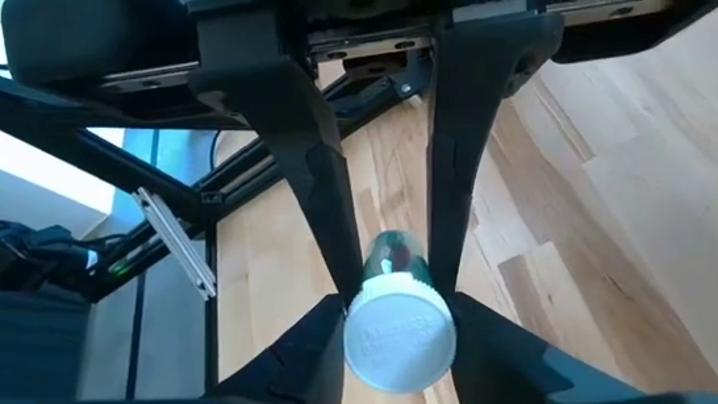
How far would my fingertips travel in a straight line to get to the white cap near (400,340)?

0.016 m

